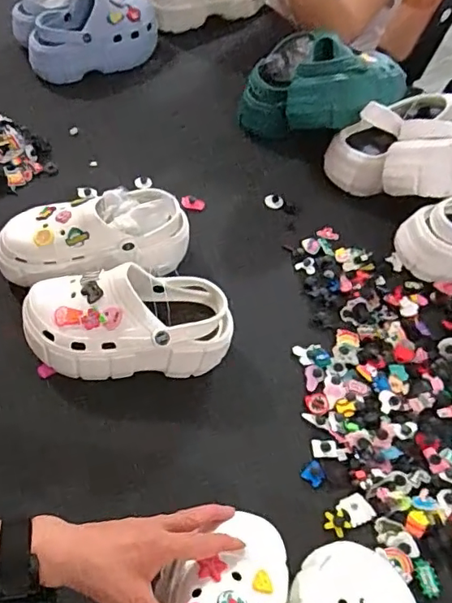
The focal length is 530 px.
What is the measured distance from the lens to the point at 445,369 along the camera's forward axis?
0.709m

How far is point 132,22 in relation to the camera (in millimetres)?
973

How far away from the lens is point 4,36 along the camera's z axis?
1.028m

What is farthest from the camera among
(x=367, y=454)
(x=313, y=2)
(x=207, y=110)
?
(x=313, y=2)

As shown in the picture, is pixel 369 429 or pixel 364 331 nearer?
pixel 369 429

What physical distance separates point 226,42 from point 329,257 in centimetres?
57.3

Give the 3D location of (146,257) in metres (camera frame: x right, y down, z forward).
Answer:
(-0.107, -0.056, 0.677)

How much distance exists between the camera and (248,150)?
89.6 cm

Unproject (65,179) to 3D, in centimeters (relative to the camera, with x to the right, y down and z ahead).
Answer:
(-26.4, -19.6, 82.9)

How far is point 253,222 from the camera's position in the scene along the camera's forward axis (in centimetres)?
81.6

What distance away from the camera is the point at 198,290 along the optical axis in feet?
2.078

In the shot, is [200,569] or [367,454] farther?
[367,454]

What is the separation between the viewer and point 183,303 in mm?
643

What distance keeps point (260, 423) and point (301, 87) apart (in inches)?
19.65

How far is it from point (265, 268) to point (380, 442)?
0.275 m

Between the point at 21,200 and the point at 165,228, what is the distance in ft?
0.917

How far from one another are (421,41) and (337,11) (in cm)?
60.4

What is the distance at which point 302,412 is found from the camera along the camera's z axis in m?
0.640

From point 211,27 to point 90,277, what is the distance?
0.759m

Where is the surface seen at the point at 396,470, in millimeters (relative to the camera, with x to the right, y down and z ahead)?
(177, 185, 615)

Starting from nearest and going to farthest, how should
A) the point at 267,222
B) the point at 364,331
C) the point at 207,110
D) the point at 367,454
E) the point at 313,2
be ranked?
1. the point at 367,454
2. the point at 364,331
3. the point at 267,222
4. the point at 207,110
5. the point at 313,2

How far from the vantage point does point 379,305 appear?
2.469ft

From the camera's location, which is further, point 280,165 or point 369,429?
point 280,165
